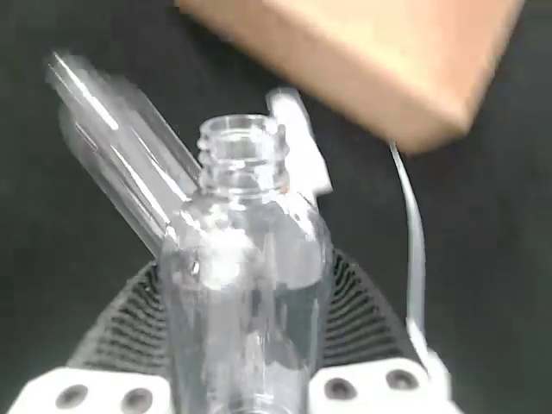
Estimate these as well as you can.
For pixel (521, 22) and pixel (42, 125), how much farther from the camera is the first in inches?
The additional distance from the camera to pixel (521, 22), beyond pixel (42, 125), is 1.8 inches.

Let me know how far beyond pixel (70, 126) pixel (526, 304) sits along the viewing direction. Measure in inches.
The depth of pixel (526, 304) exceeds that of pixel (70, 126) by 1.2 inches.

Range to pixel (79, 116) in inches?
Pixel (79, 116) is at a depth of 7.6 inches.

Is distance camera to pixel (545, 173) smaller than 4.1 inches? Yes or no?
No.

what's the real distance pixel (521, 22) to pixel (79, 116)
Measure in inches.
The estimated distance from pixel (79, 116) to pixel (521, 22) is 10.2 inches.

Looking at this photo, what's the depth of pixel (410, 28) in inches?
Pixel (410, 28) lies at roughly 8.7 inches from the camera.

